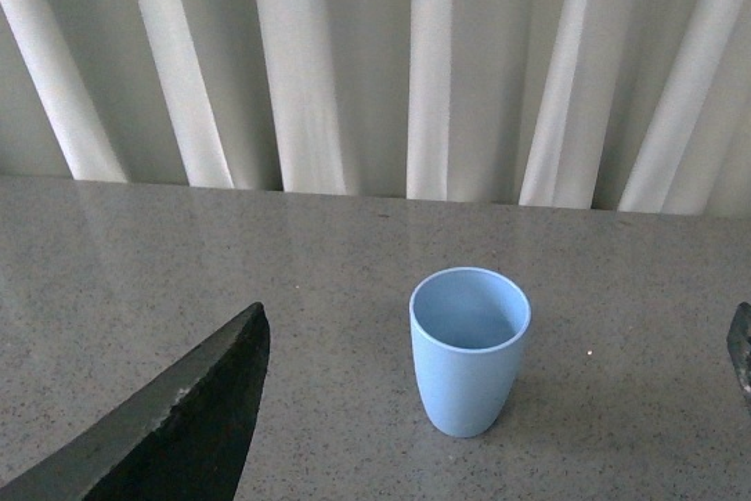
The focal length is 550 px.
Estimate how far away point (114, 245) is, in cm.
57.5
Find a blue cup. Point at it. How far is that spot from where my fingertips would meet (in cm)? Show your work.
Where the fingertips would meet: at (490, 323), depth: about 10.2 cm
Blue cup: at (468, 352), depth: about 32.1 cm
Ahead = object depth - fingertip depth = 32.1 - 10.2 = 21.9 cm
Right of the fingertips: about 0.6 cm
Down from the fingertips: about 6.3 cm
Total distance = sqrt(ahead^2 + right^2 + down^2) = sqrt(21.9^2 + 0.6^2 + 6.3^2) = 22.8 cm
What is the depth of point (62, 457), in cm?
6.3
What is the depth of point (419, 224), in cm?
62.0
